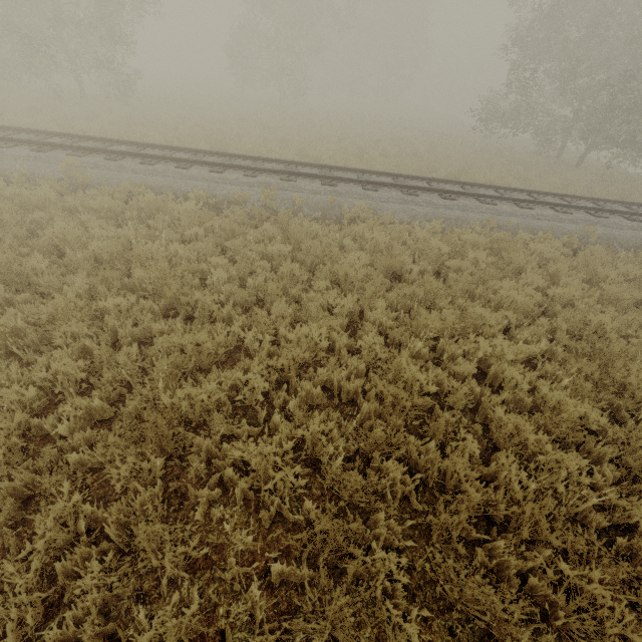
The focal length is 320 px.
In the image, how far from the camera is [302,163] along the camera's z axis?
12.0 meters

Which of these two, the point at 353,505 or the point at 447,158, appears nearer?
the point at 353,505

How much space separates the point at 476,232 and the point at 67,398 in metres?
10.3

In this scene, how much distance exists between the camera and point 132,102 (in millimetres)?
21766

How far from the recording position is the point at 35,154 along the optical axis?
9.74 m

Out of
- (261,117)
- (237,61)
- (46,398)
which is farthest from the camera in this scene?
(237,61)

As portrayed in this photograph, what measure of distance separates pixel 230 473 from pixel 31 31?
25.3 m

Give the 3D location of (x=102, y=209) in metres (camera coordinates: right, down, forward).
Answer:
(-5.39, -2.76, 7.93)

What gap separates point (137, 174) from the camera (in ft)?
32.2

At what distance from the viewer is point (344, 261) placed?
22.3 ft

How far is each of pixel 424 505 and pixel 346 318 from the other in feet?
9.71

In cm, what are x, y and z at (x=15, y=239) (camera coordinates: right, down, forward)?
(-598, -160, 629)

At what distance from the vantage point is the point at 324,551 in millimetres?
2830

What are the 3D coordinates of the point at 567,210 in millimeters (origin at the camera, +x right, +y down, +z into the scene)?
(8799, -3960, 11469)

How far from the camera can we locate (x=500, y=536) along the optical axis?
334 cm

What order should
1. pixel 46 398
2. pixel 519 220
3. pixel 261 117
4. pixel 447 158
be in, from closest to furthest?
pixel 46 398 → pixel 519 220 → pixel 447 158 → pixel 261 117

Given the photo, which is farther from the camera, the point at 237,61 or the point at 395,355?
the point at 237,61

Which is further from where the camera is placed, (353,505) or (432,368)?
(432,368)

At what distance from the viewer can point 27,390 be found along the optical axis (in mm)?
3729

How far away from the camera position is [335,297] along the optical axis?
240 inches

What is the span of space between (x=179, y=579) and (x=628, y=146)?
92.5ft

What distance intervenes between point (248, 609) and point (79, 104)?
2595 cm
